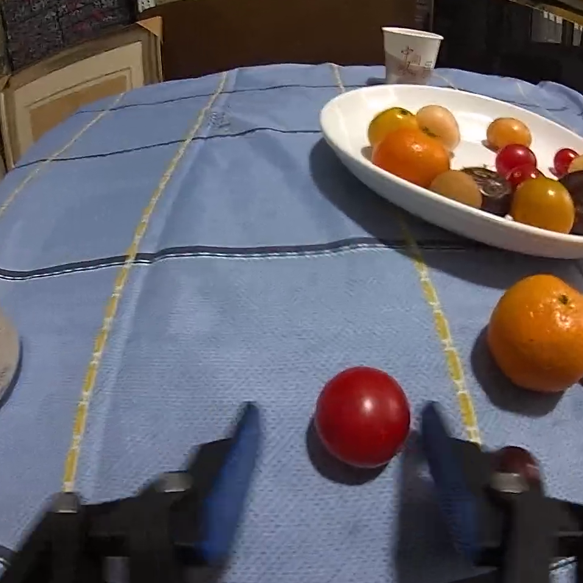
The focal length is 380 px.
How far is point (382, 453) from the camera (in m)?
0.106
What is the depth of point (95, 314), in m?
0.160
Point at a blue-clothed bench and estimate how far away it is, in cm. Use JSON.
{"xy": [223, 295], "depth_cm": 17.0}
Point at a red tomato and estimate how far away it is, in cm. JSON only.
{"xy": [363, 417], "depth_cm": 10.5}
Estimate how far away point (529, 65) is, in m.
1.191
